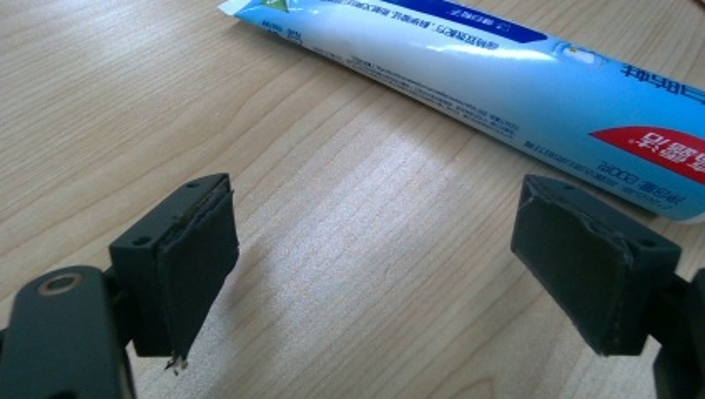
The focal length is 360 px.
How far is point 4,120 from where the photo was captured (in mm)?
136

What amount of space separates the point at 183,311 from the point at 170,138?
0.276 ft

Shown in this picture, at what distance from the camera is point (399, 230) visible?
123mm

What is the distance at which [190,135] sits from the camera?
136 millimetres

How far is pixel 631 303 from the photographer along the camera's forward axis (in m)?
0.07

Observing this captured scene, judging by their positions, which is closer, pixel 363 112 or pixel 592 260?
pixel 592 260

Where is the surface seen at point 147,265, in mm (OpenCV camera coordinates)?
(-38, 12, 66)

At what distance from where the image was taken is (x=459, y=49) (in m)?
0.12

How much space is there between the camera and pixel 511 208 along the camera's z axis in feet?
0.42

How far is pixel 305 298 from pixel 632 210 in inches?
4.75

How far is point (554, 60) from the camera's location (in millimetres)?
113

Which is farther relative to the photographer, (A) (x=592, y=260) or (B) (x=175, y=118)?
(B) (x=175, y=118)

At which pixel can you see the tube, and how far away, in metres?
[514,73], 0.116 metres

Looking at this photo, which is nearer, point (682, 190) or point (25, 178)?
point (682, 190)

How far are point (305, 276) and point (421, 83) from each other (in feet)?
0.26

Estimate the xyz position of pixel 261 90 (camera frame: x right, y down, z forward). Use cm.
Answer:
(-3.7, -4.4, 14.7)

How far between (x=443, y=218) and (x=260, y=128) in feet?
0.25

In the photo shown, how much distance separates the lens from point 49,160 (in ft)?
0.42
